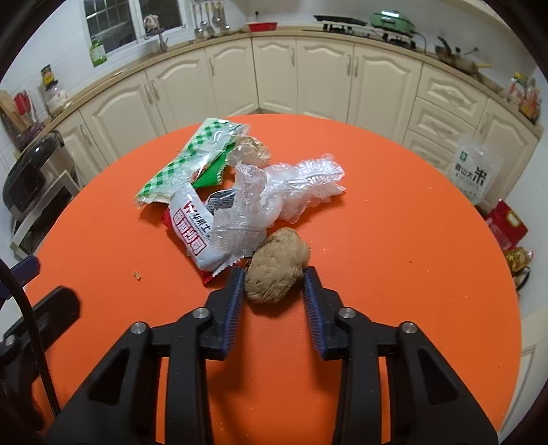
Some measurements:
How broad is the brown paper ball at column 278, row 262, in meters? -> 0.029 meters
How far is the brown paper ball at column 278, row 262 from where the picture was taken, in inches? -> 4.6 inches
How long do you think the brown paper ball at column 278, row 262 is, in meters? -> 0.046 meters
